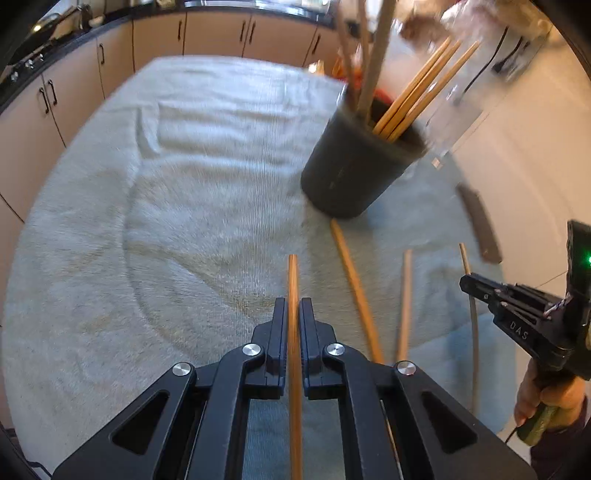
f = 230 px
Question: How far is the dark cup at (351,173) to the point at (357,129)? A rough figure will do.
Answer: About 4 centimetres.

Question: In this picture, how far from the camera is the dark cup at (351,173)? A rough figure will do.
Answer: About 16 centimetres.

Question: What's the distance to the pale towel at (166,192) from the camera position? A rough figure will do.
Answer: About 17 centimetres.

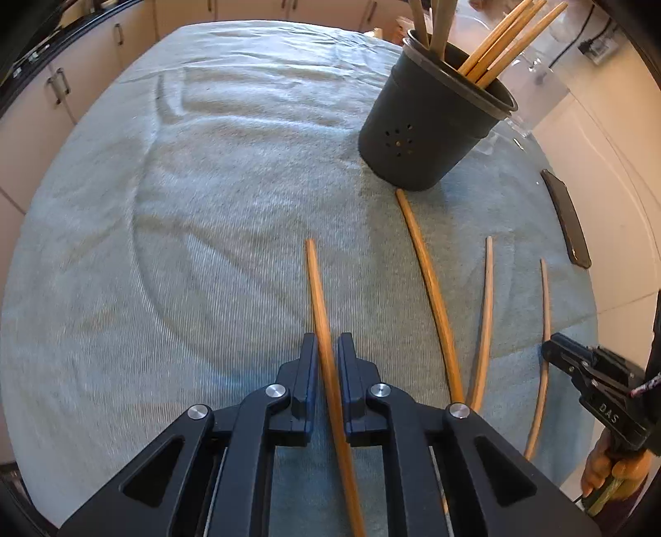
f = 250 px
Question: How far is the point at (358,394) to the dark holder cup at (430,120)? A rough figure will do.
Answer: About 14 centimetres.

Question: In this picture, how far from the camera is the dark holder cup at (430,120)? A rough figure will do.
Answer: About 12 centimetres.

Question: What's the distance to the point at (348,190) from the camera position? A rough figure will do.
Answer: About 16 centimetres.

